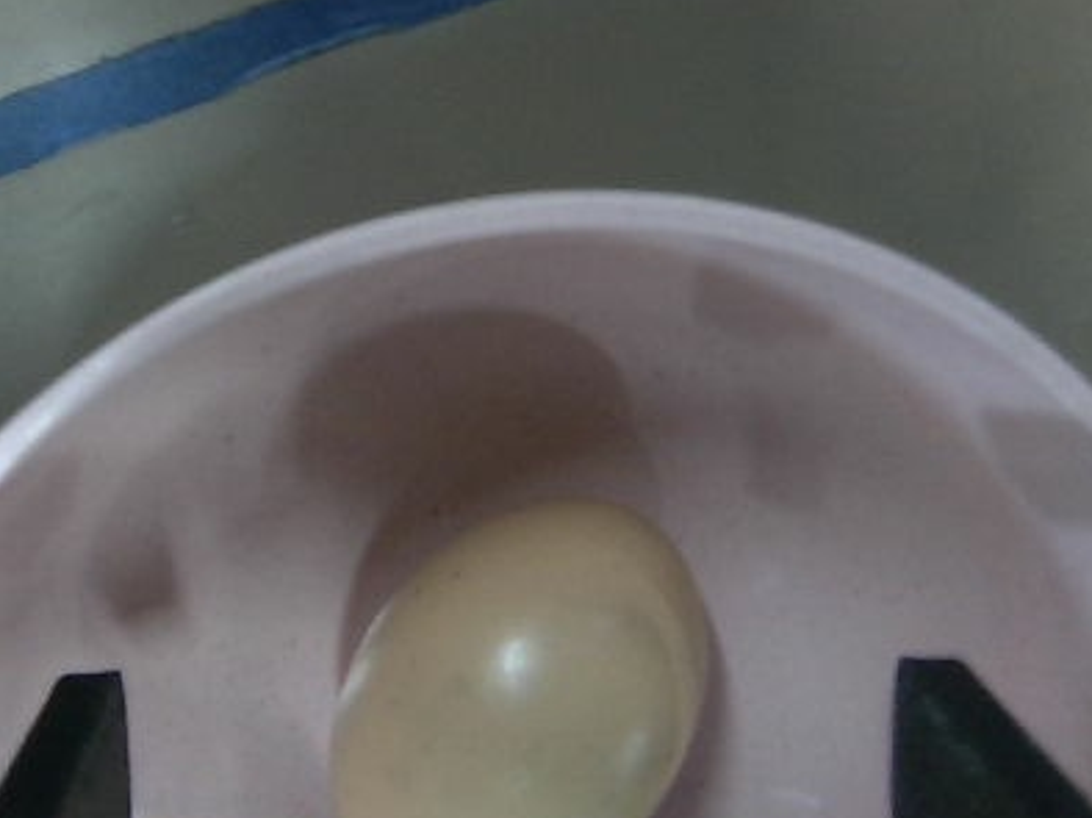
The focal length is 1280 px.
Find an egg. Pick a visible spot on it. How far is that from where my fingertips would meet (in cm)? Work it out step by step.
Where the fingertips would meet: pixel (500, 704), depth ≈ 16.0 cm
Egg: pixel (519, 702), depth ≈ 15.9 cm
Ahead = object depth − fingertip depth = 15.9 − 16.0 = -0.1 cm
Right of the fingertips ≈ 0.2 cm
Down from the fingertips ≈ -0.1 cm
Distance = √(ahead² + right² + down²) = √((-0.1)² + 0.2² + (-0.1)²) = 0.2 cm
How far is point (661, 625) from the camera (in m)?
0.166
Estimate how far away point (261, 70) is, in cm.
17.8
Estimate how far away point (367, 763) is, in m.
0.163
